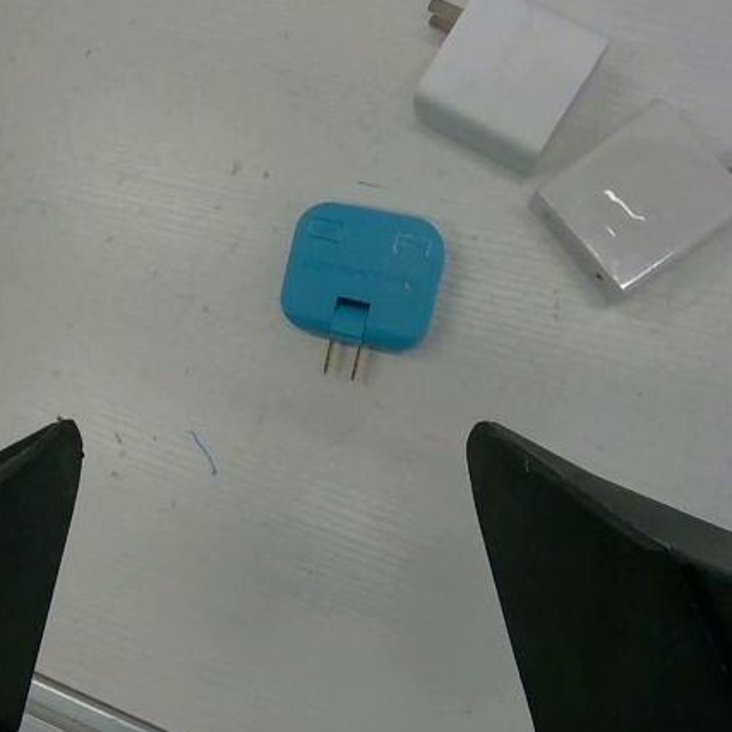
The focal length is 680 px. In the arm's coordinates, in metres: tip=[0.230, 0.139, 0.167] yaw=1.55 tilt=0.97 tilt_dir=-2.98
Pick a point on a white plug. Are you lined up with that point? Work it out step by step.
White plug: at (511, 67)
Where the gripper would land if lowered vertically: (367, 421)
Offset right in the image ≈ 0.062 m
Offset up in the image ≈ 0.136 m
Image right, in the arm's axes = (cos(yaw), sin(yaw)) = (cos(1.55), sin(1.55)) = (0.021, 1.000)
Image up, in the arm's axes = (-sin(yaw), cos(yaw)) = (-1.000, 0.021)
Move = offset right × image right + offset up × image up = 0.062 × (0.021, 1.000) + 0.136 × (-1.000, 0.021) = (-0.135, 0.065) m
New position = tip + move = (0.230, 0.139) + (-0.135, 0.065) = (0.095, 0.204) m
Distance to move = √((-0.135)² + 0.065²) = 0.150 m
Lined up (within 0.02 m)? 0.150 ≥ 0.02, so no
